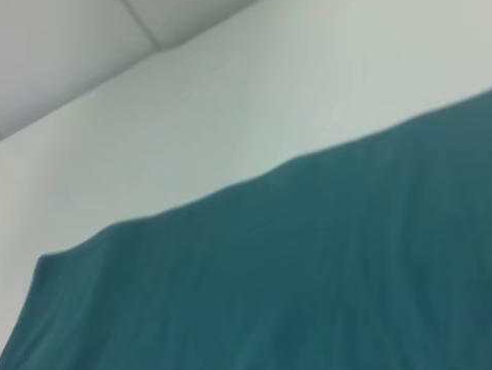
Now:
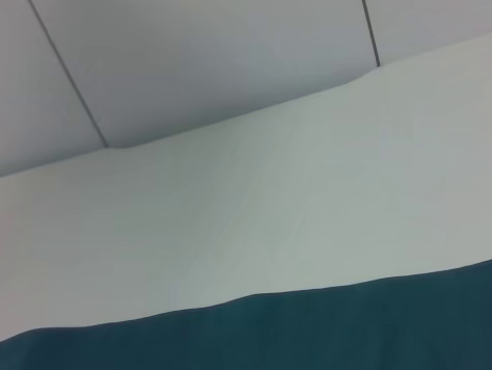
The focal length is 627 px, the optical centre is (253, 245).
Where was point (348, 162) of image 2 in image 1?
[382, 12]
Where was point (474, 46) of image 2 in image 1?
out of view
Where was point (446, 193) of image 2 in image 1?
[478, 20]
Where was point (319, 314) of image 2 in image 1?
[354, 163]
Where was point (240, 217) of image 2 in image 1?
[282, 90]
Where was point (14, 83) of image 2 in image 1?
[64, 5]
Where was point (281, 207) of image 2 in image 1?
[320, 71]
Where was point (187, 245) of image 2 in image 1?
[236, 126]
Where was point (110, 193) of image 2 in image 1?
[167, 93]
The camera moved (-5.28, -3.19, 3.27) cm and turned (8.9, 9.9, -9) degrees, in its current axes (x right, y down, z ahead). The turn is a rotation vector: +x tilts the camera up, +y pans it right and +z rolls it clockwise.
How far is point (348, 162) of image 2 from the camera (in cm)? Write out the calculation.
In image 1: (382, 12)
Lens distortion: small
Without the rotation = (382, 12) rotated by (-8.9, -9.9, 9) degrees = (294, 135)
Shift in x = 294 - 348 = -54 px
Pixels from centre = 294 - 253 = 41 px
Depth = (focal length * move right - pixels from centre * move ahead) / shift = (627 * (-5.28) - 41 * 3.27) / (-54) = (-3310.56 - 134.07) / (-54) = -3444.63 / (-54) = 63.8 cm
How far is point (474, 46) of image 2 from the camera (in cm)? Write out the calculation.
In image 1: out of view, so can't triangulate
Estimated depth: about 74.8 cm
